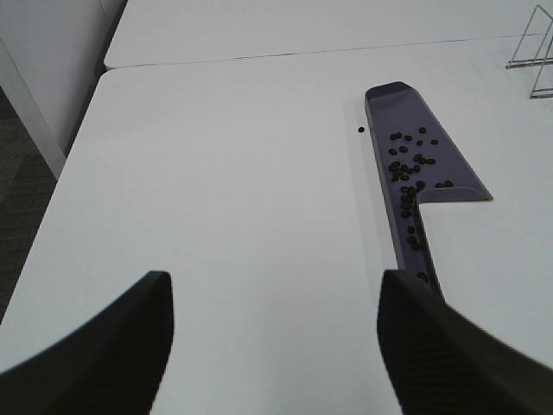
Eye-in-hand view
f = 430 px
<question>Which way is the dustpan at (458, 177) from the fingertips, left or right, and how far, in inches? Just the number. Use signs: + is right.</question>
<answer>8.6</answer>
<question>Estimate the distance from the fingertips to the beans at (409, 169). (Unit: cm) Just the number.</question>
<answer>42.1</answer>
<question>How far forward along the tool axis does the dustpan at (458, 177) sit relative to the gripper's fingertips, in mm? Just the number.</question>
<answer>364</answer>
